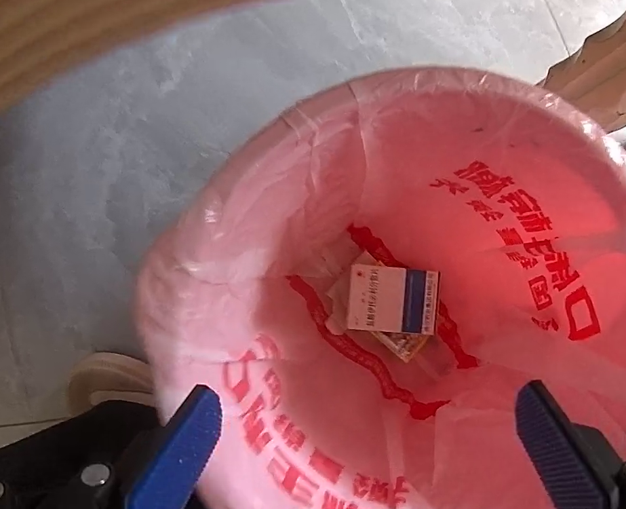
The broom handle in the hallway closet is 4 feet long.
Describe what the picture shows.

A gripper is held over a bin lined with a pink plastic bag with red printing, and a small box and some other litter lie at the bottom.

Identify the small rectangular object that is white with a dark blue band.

It is a small cardboard box with printed Chinese text, like a medicine box.

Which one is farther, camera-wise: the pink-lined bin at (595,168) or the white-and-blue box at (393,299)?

the white-and-blue box

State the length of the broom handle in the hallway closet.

4 feet

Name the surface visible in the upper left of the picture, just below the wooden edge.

A grey tiled floor

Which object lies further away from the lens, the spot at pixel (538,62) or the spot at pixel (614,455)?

the spot at pixel (538,62)

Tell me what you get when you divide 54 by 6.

Dividing 54 by 6 gives 9.

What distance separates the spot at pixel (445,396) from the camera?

34.8 centimetres

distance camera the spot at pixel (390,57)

44.2 centimetres

